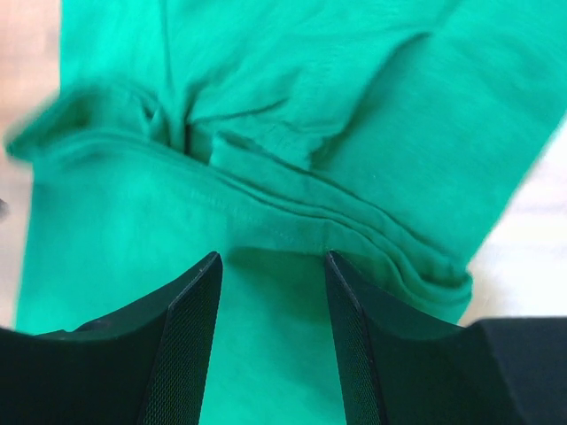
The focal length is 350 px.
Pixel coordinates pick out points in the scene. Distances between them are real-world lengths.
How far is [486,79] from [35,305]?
0.284m

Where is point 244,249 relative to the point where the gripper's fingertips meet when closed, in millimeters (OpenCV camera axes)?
(-12, -4, 8)

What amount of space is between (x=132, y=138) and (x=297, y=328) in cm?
12.5

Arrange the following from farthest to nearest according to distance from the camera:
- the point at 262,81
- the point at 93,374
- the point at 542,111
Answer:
the point at 262,81 > the point at 542,111 > the point at 93,374

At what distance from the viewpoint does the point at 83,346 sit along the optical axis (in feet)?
0.166

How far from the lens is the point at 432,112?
0.404 ft

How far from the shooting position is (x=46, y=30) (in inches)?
7.68

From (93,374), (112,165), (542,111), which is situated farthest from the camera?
(112,165)

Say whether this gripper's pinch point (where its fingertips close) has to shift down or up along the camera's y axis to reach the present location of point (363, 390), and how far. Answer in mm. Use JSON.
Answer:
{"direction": "down", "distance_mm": 21}

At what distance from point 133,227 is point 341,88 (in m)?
0.132

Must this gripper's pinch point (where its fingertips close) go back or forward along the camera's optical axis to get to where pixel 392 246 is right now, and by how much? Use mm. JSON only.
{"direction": "back", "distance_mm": 19}

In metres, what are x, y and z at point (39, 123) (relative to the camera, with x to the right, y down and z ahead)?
(-0.147, -0.054, 0.205)

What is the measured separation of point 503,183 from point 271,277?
0.317 ft

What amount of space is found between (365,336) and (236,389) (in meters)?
0.114

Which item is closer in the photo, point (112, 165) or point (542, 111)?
point (542, 111)

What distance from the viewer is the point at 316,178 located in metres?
0.141

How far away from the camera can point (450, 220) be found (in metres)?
0.125

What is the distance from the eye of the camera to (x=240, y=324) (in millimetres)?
165

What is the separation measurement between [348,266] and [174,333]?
0.064 meters

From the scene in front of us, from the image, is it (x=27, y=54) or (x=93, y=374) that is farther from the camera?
(x=27, y=54)

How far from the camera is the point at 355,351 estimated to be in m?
0.088

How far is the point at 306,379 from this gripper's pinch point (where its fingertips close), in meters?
0.055

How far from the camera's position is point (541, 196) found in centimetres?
11.5

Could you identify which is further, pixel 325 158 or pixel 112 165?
pixel 112 165

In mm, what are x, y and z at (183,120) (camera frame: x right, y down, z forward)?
(-49, -45, 165)

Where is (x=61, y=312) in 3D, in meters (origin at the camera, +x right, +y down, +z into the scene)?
(-0.144, 0.063, 0.220)

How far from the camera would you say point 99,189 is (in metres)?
0.196
